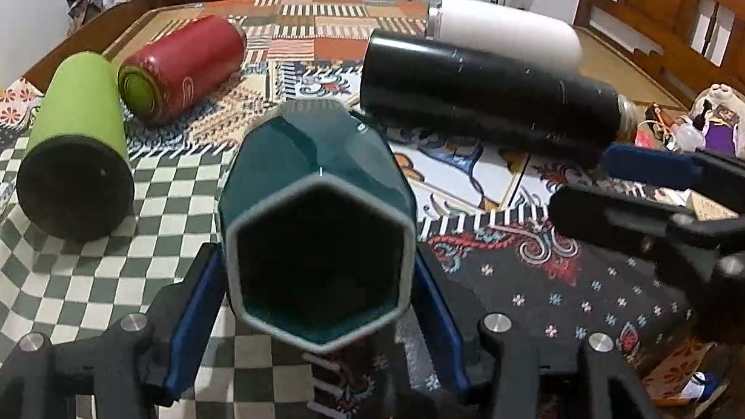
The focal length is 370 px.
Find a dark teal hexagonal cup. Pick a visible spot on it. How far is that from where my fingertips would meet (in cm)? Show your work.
Where the fingertips would meet: pixel (317, 251), depth ≈ 13.1 cm
Dark teal hexagonal cup: pixel (317, 181), depth ≈ 8.4 cm
Ahead = object depth − fingertip depth = 8.4 − 13.1 = -4.7 cm
Right of the fingertips ≈ 0.0 cm
Down from the fingertips ≈ -2.9 cm
Straight-line distance = √(ahead² + right² + down²) = √((-4.7)² + 0.0² + (-2.9)²) = 5.5 cm
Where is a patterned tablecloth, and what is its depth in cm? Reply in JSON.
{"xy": [32, 296], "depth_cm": 13.5}
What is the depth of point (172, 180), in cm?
21.3
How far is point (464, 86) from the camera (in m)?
0.22
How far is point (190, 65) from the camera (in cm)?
25.7
